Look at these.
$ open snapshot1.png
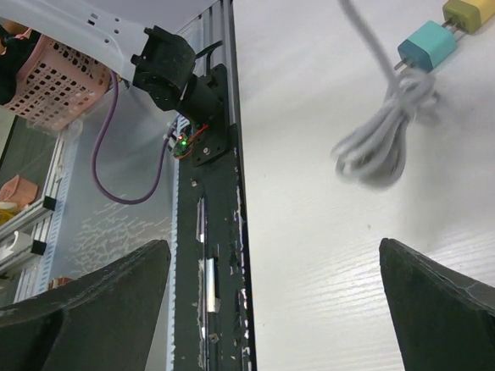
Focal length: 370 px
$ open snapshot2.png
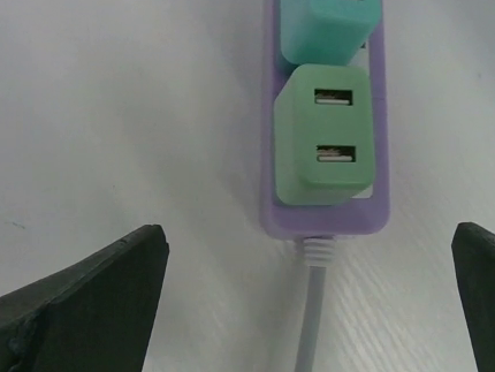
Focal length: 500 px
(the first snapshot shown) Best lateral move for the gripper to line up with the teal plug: right.
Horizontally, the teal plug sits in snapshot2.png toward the right.
